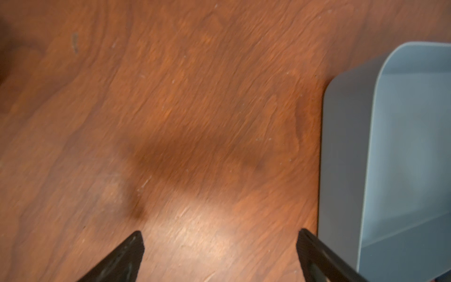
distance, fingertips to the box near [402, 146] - 8.1 inches
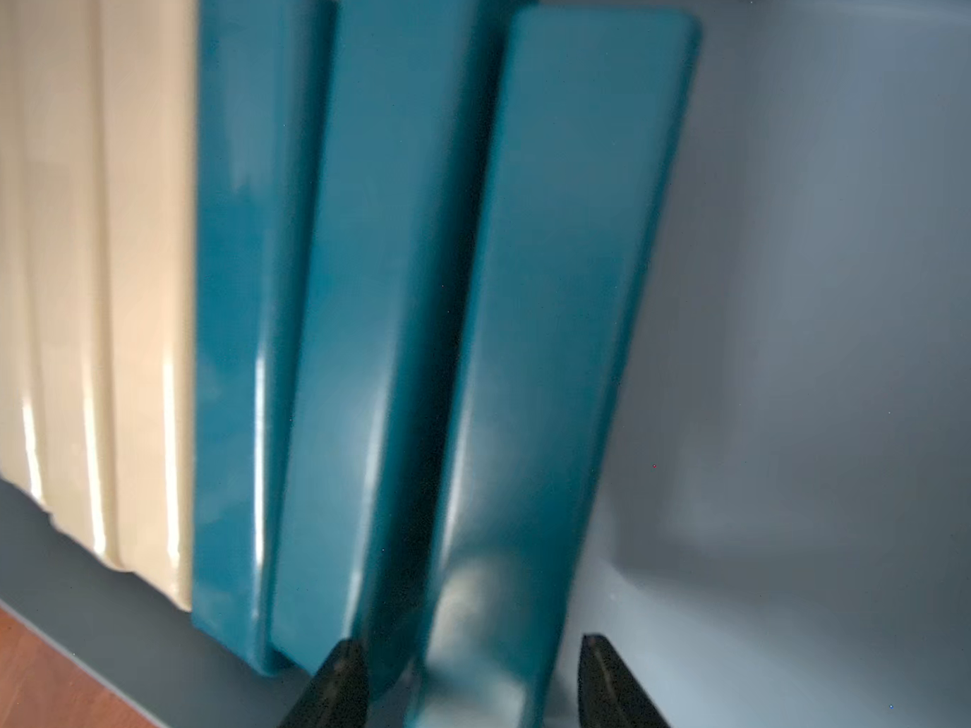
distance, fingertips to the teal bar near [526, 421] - 2.0 inches
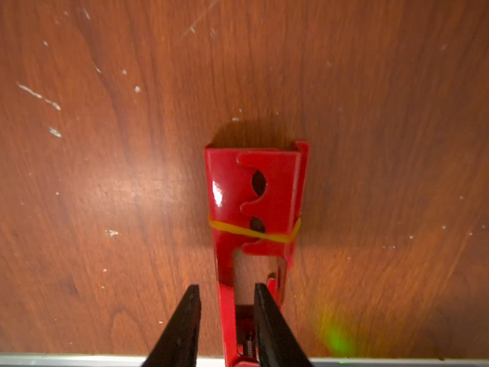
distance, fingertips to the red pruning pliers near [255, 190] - 1.9 inches
